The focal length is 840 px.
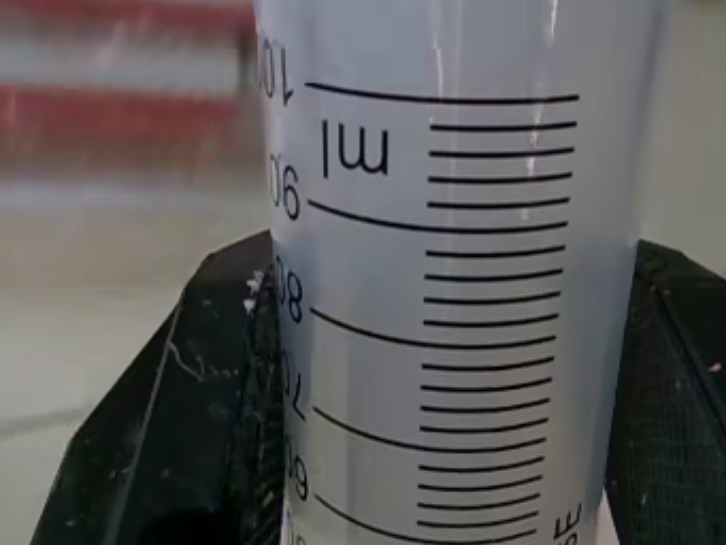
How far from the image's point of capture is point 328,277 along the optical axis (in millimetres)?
75

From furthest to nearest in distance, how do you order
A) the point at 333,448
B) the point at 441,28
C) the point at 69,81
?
the point at 69,81
the point at 333,448
the point at 441,28

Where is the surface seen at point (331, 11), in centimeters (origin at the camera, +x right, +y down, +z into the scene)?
(-0.3, -2.1, 6.5)

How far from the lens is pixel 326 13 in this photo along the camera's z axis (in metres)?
0.066

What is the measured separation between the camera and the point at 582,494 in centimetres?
8.6

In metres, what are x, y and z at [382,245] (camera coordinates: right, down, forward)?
(0.002, -0.002, 0.070)

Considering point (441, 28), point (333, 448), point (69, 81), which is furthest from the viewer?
point (69, 81)

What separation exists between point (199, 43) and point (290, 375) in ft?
0.847

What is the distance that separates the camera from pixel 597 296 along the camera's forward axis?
75 millimetres

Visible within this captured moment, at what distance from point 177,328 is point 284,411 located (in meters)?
0.019

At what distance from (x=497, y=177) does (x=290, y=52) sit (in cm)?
2.0

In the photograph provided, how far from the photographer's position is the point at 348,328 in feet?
0.249

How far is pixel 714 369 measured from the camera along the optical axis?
6.8 centimetres

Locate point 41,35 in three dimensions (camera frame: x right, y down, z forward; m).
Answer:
(-0.117, -0.086, 0.297)

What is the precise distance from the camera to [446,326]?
0.072 meters

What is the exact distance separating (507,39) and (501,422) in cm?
3.4

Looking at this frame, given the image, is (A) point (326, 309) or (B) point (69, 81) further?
(B) point (69, 81)

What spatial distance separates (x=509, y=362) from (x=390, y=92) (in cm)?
2.6

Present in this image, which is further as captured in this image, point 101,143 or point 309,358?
point 101,143

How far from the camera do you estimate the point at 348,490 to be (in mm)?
84

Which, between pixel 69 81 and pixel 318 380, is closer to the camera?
pixel 318 380

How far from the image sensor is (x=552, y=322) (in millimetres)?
73

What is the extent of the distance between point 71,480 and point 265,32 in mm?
40
